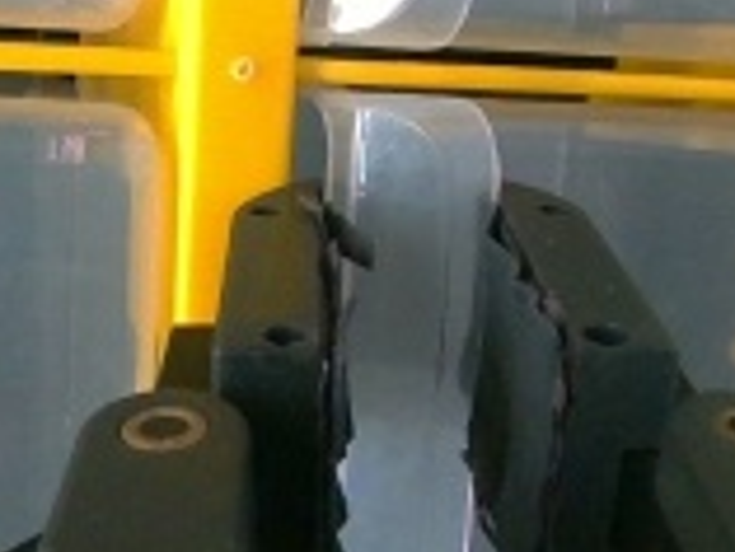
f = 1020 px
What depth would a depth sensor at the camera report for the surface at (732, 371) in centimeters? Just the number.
12.9

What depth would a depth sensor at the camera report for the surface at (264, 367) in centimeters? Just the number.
7.1

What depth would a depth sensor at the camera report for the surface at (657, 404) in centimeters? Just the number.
7.3

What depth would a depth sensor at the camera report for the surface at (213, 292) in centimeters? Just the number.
8.9

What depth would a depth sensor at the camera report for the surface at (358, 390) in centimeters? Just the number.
9.0

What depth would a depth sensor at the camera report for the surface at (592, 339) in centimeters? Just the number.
7.4

